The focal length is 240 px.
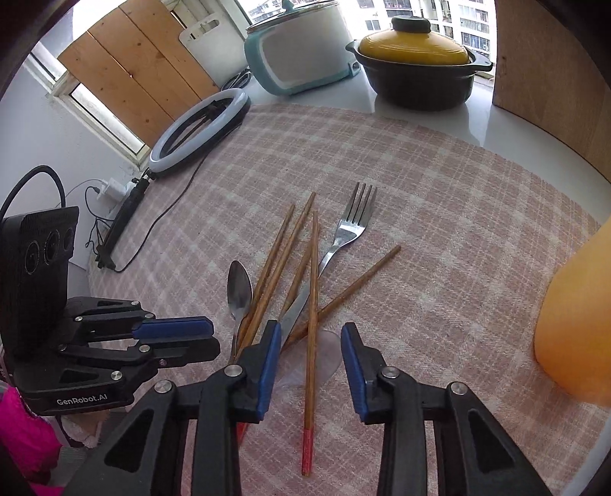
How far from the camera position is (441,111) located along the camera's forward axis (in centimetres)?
21.8

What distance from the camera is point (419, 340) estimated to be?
15.0cm

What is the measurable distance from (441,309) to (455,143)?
0.602ft

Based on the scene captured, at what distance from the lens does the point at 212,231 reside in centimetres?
26.3

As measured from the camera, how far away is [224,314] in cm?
21.5

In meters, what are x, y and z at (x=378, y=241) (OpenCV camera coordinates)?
(0.059, -0.020, 0.188)

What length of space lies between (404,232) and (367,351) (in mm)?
123

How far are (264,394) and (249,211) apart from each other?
0.214 meters

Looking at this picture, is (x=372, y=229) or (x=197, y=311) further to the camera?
(x=197, y=311)

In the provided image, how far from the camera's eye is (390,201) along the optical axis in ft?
0.648

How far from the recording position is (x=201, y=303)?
0.757 feet

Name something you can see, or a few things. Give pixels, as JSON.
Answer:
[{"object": "teal rice cooker", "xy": [301, 49]}, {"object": "yellow lid", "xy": [412, 49]}, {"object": "ring light", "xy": [198, 126]}]

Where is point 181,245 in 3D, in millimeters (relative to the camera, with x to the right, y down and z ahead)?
(-167, -27, 278)

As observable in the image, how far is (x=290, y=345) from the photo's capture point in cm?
17.8

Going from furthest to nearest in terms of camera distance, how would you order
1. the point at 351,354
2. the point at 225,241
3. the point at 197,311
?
the point at 225,241 → the point at 197,311 → the point at 351,354

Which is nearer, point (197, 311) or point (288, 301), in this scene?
point (288, 301)

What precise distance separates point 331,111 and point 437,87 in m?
0.150

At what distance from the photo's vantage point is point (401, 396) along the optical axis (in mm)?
64
